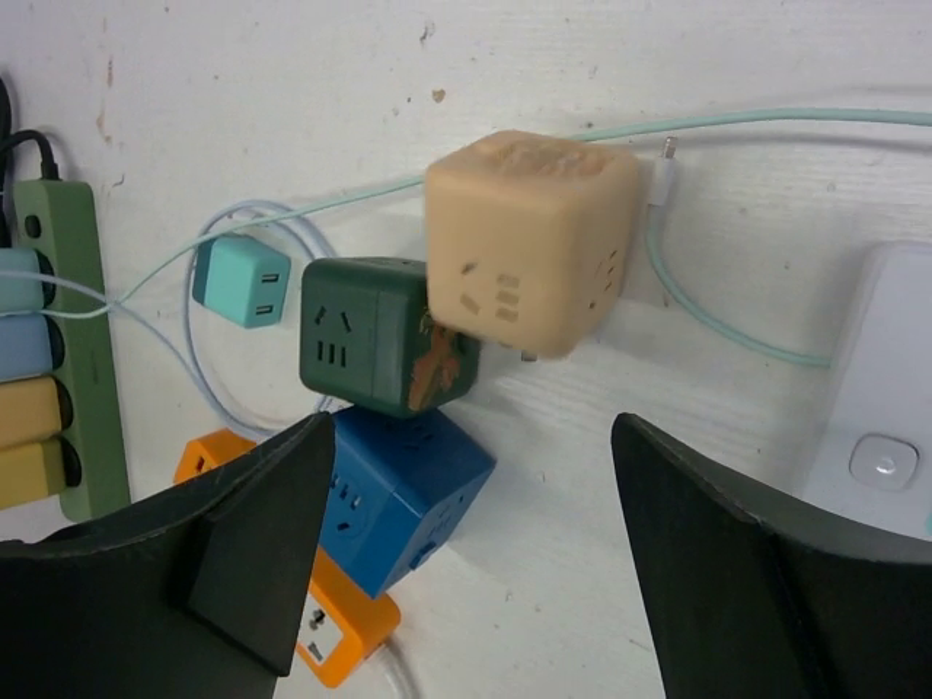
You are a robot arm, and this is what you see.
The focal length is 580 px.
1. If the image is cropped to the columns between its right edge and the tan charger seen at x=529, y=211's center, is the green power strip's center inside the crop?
No
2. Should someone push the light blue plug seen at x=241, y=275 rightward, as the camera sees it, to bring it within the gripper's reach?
Yes
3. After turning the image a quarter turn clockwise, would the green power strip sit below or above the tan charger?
Above
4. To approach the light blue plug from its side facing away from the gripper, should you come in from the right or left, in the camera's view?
Left
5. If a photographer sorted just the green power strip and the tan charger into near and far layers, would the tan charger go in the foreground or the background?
The foreground
